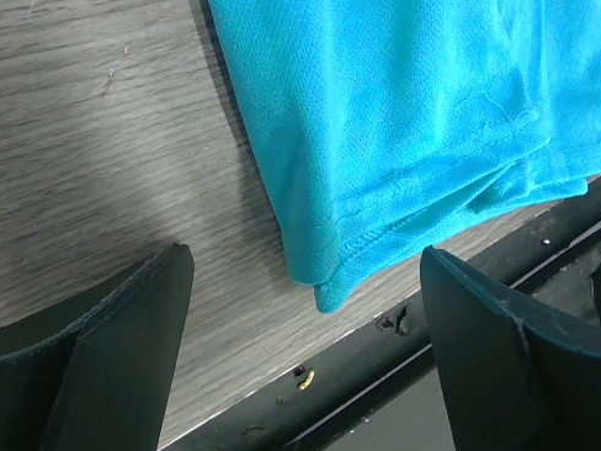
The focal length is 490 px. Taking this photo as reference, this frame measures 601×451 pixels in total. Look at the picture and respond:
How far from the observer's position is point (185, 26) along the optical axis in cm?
14.2

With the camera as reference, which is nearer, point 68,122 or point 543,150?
point 68,122

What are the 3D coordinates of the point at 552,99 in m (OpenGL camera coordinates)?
(0.127, 0.063, -0.235)

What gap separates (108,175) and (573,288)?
26.9 cm

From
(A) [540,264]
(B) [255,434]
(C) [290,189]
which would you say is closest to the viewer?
(C) [290,189]

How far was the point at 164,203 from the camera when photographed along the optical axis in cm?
14.9

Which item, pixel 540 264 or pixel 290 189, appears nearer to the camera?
pixel 290 189

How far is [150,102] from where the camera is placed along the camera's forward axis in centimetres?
14.2

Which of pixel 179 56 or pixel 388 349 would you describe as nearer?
pixel 179 56

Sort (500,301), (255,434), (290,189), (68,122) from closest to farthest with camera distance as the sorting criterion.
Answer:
(500,301), (68,122), (290,189), (255,434)

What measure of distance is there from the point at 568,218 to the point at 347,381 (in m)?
0.18

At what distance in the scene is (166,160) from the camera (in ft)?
0.48

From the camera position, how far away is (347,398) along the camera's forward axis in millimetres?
229

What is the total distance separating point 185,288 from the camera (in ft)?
0.48

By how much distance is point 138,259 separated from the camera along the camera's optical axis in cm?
14.8

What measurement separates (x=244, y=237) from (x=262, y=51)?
0.06m

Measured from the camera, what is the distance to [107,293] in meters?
0.10

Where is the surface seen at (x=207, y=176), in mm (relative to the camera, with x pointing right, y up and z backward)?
(-30, 16, -155)

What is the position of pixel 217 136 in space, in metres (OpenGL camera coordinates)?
(-0.026, 0.029, -0.154)

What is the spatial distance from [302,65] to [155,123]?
4.7 centimetres

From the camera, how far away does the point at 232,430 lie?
20.0 centimetres

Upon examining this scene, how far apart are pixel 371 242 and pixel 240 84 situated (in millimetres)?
77

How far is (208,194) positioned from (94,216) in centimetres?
3.5
